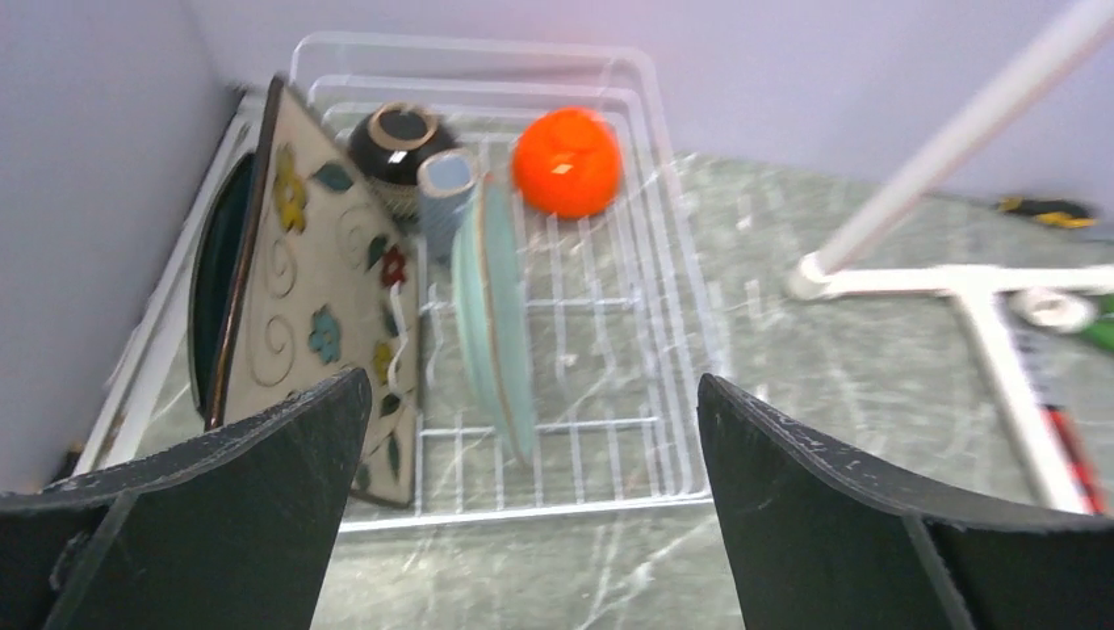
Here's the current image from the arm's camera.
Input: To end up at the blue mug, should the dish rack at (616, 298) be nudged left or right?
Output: Left
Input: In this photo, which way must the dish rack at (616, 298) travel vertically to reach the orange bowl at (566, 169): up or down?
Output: Up
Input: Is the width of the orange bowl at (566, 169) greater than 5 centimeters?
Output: Yes
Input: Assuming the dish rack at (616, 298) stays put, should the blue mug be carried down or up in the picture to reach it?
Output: Down
